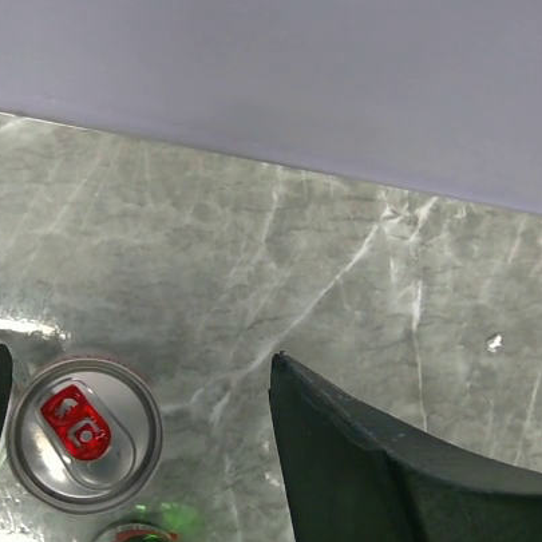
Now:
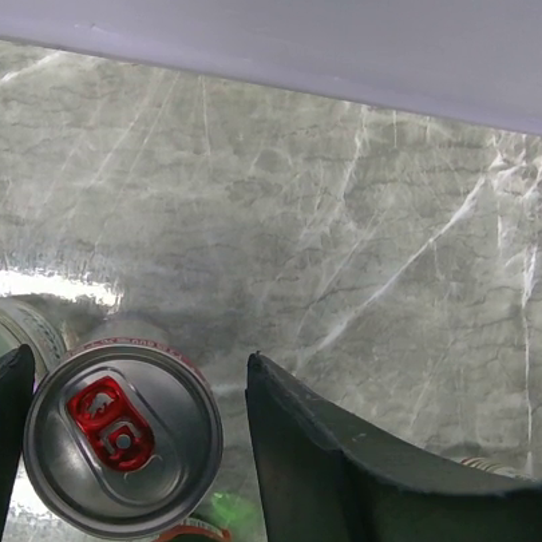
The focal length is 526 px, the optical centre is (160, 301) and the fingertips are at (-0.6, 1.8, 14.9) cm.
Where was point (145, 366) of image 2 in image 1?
[104, 377]
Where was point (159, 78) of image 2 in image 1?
[108, 142]
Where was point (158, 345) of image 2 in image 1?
[116, 362]
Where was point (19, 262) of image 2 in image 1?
out of view
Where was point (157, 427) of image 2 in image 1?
[113, 425]
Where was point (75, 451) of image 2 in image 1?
[47, 446]
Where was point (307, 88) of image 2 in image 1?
[232, 152]
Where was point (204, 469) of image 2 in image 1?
[153, 458]
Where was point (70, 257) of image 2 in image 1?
[31, 295]
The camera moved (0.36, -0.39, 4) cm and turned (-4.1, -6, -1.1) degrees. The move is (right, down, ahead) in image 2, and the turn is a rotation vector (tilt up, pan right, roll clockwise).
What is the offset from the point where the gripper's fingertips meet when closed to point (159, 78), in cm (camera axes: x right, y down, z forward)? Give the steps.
In image 1: (108, 142)
Lens distortion: small
Corrected for the turn = (108, 142) rotated by (4.1, 6, 1.1) degrees = (166, 100)
Parallax in y = 100 - 78 = 22 px
Pixels from centre = 100 - 301 = -201 px
Depth = (focal length · move down - pixels from centre · move ahead) / parallax = (526 · (-0.39) - (-201) · 4) / 22 = (-205.14 - (-804)) / 22 = 598.86 / 22 = 27.2 cm
Right of the camera = (x - centre x) · depth / focal length = (159 - 160) · 27.2 / 526 = -0.1 cm
Down from the camera = (y - centre y) · depth / focal length = (78 - 301) · 27.2 / 526 = -11.5 cm
Offset = (right, down, depth) - fingertips = (-0.1, -11.5, 27.2) - (-0.6, 1.8, 14.9) = (0.5, -13.3, 12.3) cm
Between the fingers? no
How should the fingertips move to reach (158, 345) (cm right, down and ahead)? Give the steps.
In image 1: (116, 362)
Lens distortion: small, but there's too little parallax to triangulate reliably
Estimated depth ≈ 13.9 cm
Right of the camera = (x - centre x) · depth / focal length = (158 - 160) · 13.9 / 526 = -0.1 cm
Down from the camera = (y - centre y) · depth / focal length = (345 - 301) · 13.9 / 526 = 1.2 cm
Offset = (right, down, depth) - fingertips = (-0.1, 1.2, 13.9) - (-0.6, 1.8, 14.9) = (0.5, -0.6, -1.0) cm
Between the fingers? maybe
